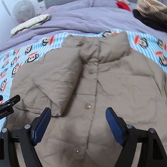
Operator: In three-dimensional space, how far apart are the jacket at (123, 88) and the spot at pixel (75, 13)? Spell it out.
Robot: Seven hundred millimetres.
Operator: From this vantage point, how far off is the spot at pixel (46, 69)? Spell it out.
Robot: Two hundred forty-two millimetres.
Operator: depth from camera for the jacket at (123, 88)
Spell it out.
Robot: Two hundred millimetres.
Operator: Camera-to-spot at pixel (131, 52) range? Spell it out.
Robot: Two hundred thirty millimetres.
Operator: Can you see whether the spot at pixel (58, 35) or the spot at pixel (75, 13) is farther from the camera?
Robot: The spot at pixel (75, 13).
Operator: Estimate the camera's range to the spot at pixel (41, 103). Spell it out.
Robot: Two hundred four millimetres.
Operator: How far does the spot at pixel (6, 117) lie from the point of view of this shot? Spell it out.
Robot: Two hundred one millimetres.
